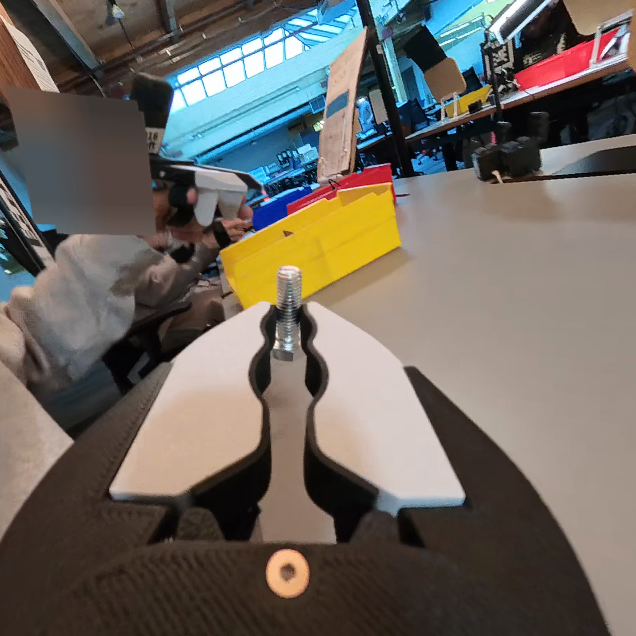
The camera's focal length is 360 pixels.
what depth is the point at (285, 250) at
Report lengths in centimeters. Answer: The depth is 53.6 cm.
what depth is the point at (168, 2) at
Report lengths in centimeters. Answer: About 419.8 cm.
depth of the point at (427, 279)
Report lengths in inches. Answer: The point at (427, 279) sits about 18.4 in away.
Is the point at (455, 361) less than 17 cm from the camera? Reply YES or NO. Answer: NO
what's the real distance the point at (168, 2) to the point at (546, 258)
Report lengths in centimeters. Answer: Looks like 566.5 cm.
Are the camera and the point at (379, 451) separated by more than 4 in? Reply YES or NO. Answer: NO
